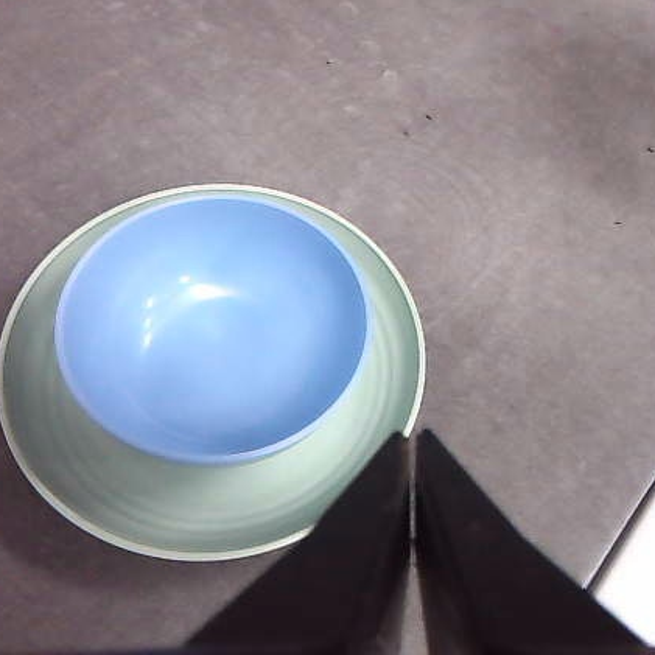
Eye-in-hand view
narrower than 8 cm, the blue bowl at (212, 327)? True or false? False
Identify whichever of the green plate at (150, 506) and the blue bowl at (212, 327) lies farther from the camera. It's the blue bowl.
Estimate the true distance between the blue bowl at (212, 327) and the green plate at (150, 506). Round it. Looks like 9 cm.
